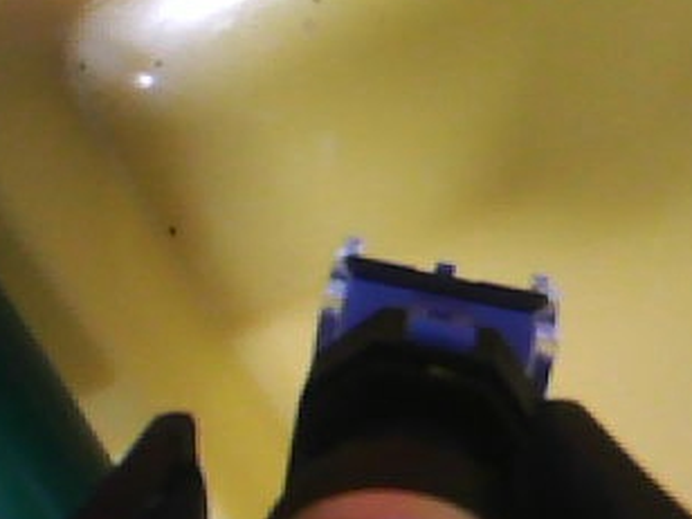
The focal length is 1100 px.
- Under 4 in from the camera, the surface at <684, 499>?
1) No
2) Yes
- 1
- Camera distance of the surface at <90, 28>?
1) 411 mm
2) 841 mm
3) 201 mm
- 3
